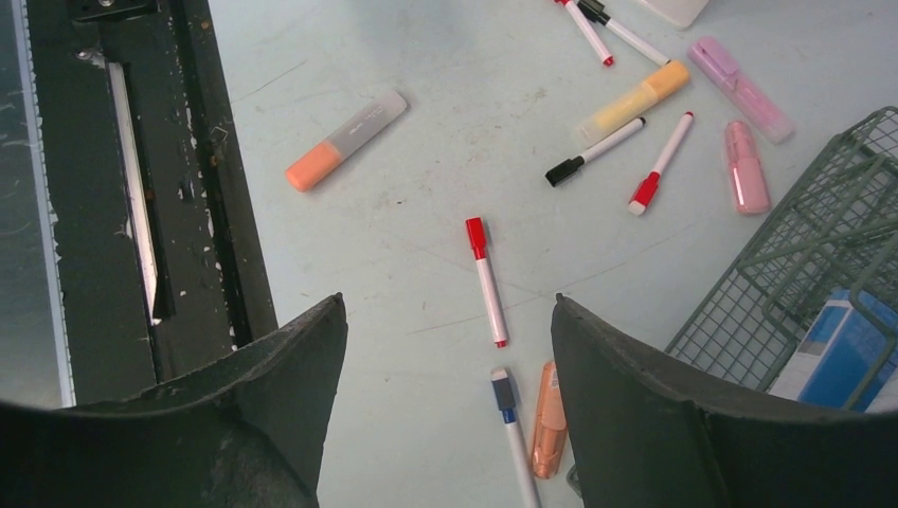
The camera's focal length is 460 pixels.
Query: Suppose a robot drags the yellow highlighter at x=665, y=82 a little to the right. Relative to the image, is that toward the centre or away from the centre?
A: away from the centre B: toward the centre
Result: A
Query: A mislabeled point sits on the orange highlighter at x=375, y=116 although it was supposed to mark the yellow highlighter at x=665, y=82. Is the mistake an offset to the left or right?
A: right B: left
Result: B
